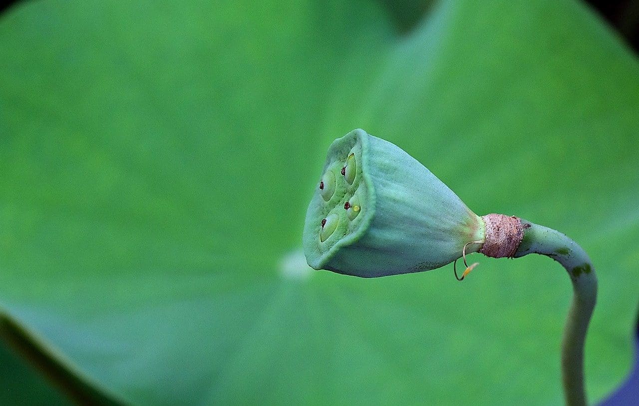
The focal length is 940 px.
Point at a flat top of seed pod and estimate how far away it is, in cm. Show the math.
Pixel: (339, 200)
Opposite edges: (319, 268), (361, 130)
Span in pixels = √((361 − 319)² + (268 − 130)²) = 144 px
Actual span ≈ 5.0 cm
Depth = focal length × actual span / span in pixels = 940 × 5.0 / 144 = 32.6 cm
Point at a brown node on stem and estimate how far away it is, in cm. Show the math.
Pixel: (501, 235)
Opposite edges: (495, 257), (508, 215)
Span in pixels = √((508 − 495)² + (257 − 215)²) = 44 px
Actual span ≈ 1.5 cm
Depth = focal length × actual span / span in pixels = 940 × 1.5 / 44 = 32.0 cm
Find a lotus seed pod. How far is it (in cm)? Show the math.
Pixel: (384, 213)
Opposite edges: (312, 197), (483, 237)
Span in pixels = √((483 − 312)² + (237 − 197)²) = 176 px
Actual span ≈ 5.9 cm
Depth = focal length × actual span / span in pixels = 940 × 5.9 / 176 = 31.5 cm
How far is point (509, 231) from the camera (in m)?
0.323
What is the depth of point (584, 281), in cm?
34.5
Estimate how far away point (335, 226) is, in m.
0.317
